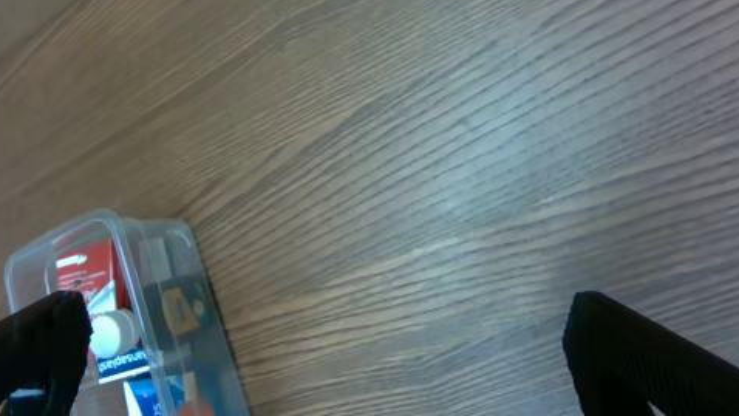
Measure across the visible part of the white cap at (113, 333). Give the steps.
Physical size ~ 3.3 cm
Opposite edges: (109, 313), (117, 354)
Size in pixels = sqrt((117 - 109)**2 + (354 - 313)**2) = 42 px
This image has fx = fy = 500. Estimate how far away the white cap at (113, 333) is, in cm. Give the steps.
Distance from the camera = focal length * physical size / size in pixels = 500 * 3.3 / 42 = 39.3 cm
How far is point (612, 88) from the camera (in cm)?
33.9
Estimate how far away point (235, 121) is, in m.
0.459
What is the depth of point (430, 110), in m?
0.388
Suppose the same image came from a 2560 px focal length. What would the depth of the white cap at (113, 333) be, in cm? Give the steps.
Distance from the camera = focal length * physical size / size in pixels = 2560 * 3.3 / 42 = 201.1 cm
